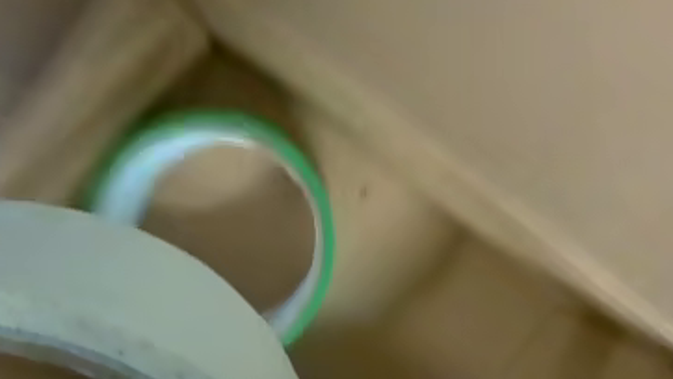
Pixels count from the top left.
1. What is the Euclidean distance between the point at x=528, y=123 and the green roll seen at x=307, y=218 (cm)? Answer in JSON.
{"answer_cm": 11.4}
2. What's the length of the vector from the point at x=644, y=179 to the beige tape roll seen at x=80, y=279 (cm)? Answer in JSON.
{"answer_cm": 15.3}
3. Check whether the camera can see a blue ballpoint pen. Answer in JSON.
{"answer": false}
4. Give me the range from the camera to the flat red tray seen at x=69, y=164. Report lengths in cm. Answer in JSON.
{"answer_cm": null}
